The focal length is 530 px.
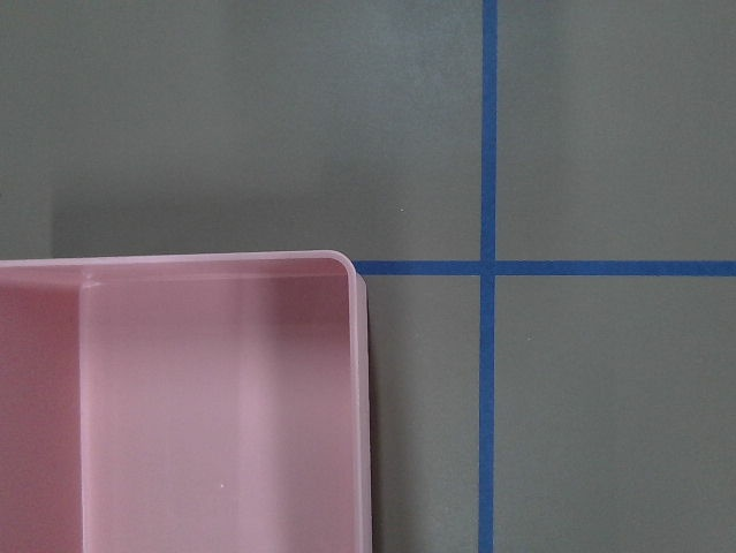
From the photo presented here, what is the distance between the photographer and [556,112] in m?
0.369

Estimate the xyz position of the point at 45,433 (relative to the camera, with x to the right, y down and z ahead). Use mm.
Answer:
(-229, 112, 378)

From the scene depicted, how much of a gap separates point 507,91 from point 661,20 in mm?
112

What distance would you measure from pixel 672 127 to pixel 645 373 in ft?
0.550

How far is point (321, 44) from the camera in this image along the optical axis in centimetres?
39.3

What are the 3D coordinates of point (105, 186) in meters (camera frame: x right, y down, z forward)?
(-0.204, -0.070, 0.414)

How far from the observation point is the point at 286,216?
394mm

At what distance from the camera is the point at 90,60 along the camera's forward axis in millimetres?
418

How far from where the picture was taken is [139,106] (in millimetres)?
412

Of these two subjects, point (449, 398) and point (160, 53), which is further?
point (160, 53)

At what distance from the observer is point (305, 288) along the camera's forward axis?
1.275 ft

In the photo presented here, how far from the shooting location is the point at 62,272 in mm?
347

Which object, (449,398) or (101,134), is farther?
(101,134)

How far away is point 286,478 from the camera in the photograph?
1.273 ft

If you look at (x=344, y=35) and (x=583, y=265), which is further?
(x=344, y=35)

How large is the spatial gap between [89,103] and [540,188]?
1.149ft

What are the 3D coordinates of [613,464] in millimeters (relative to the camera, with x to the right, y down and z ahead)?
(166, 128, 361)

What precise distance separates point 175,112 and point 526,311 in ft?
0.986

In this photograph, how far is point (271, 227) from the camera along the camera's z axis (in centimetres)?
39.6

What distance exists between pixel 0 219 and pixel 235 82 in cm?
22.1

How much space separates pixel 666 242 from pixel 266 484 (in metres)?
0.327
